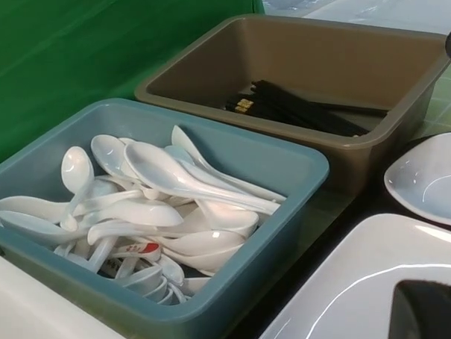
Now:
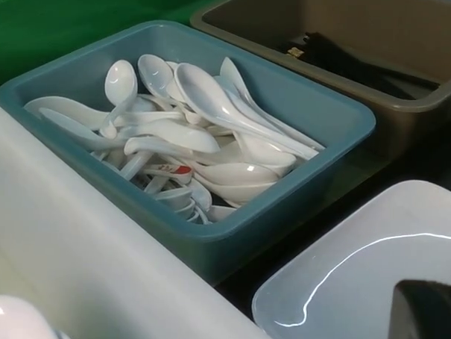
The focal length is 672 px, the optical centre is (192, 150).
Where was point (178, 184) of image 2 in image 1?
[149, 262]
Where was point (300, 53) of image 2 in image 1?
[250, 104]
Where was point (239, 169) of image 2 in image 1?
[205, 238]
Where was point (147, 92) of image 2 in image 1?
[104, 173]
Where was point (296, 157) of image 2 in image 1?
[259, 214]
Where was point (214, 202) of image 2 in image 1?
[186, 275]
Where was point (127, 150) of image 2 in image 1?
[91, 239]
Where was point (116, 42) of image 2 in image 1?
[66, 129]
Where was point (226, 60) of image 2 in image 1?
[175, 129]
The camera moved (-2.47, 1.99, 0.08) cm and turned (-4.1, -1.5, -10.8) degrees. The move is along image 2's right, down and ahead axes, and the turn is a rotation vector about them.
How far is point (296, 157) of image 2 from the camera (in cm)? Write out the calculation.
In image 1: (259, 214)
Lens distortion: small
Corrected for the turn = (259, 214) rotated by (4.1, 1.5, 10.8) degrees = (268, 179)
Parallax in x = 268 − 296 = -28 px
Pixels from centre = 268 − 192 = 76 px
Depth = (focal length × move right − pixels from centre × move ahead) ÷ parallax = (672 × (-2.47) − 76 × 0.08) ÷ (-28) = (-1659.84 − 6.08) ÷ (-28) = -1665.92 ÷ (-28) = 59.5 cm
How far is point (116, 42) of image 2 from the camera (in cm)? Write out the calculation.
In image 1: (66, 129)
Lens distortion: small
Corrected for the turn = (66, 129) rotated by (4.1, 1.5, 10.8) degrees = (94, 59)
Parallax in x = 94 − 116 = -22 px
Pixels from centre = 94 − 192 = -98 px
Depth = (focal length × move right − pixels from centre × move ahead) ÷ parallax = (672 × (-2.47) − (-98) × 0.08) ÷ (-22) = (-1659.84 − (-7.84)) ÷ (-22) = -1652 ÷ (-22) = 75.1 cm
